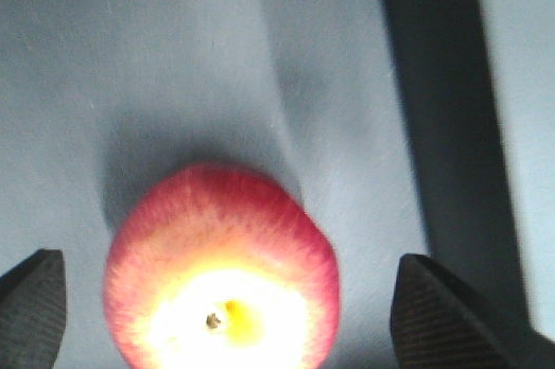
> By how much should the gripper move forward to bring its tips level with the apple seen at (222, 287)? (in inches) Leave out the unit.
0.7
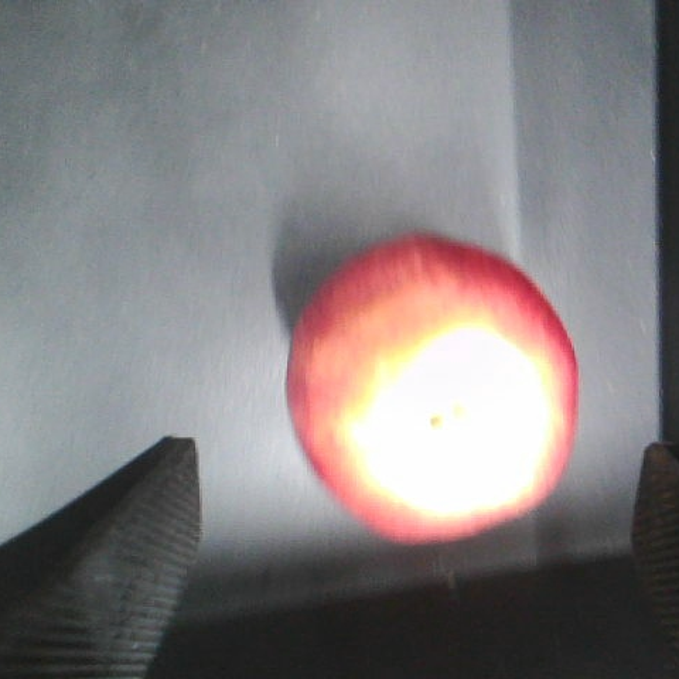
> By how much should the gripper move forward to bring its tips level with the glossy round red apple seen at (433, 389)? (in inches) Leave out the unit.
1.6
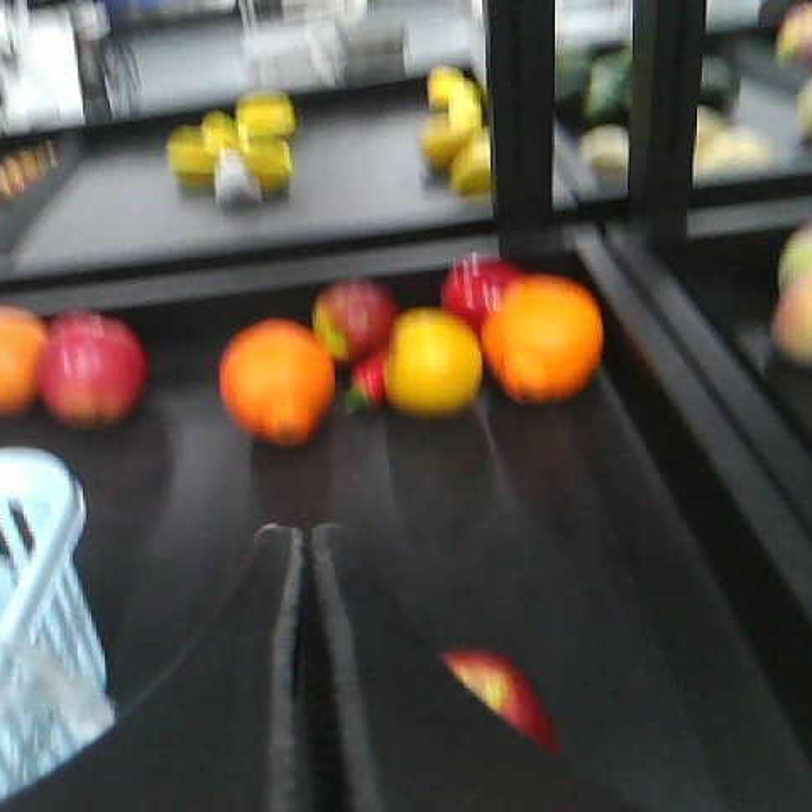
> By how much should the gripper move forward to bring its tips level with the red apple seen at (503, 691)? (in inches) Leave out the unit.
7.5
